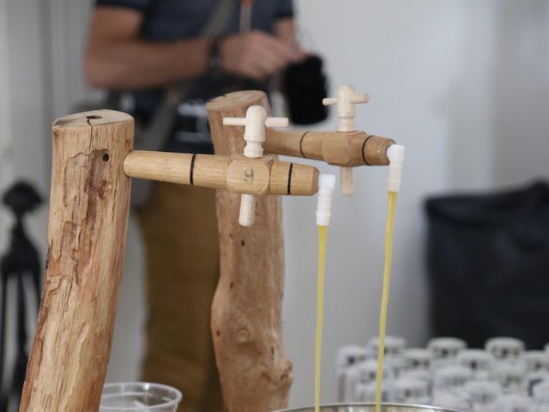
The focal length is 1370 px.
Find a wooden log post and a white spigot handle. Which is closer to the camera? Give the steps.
Wooden log post: at (248, 284), depth ≈ 160.5 cm
White spigot handle: at (253, 149), depth ≈ 133.7 cm
Compare the depths: 133.7 < 160.5
Answer: white spigot handle
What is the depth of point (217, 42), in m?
2.25
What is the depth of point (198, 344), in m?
2.31
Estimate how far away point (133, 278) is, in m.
2.23
